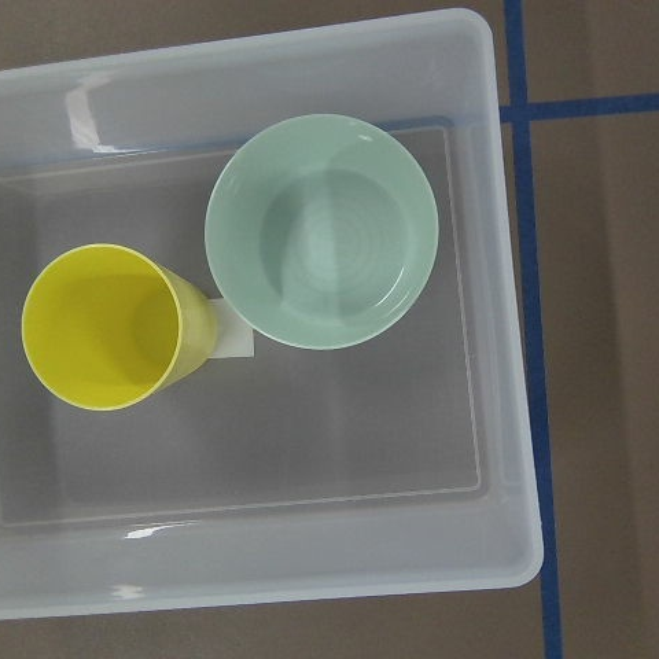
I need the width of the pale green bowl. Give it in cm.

About 12.0cm.

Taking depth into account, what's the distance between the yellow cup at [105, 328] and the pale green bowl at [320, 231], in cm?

About 13.0cm.

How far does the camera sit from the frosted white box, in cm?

About 27.0cm.

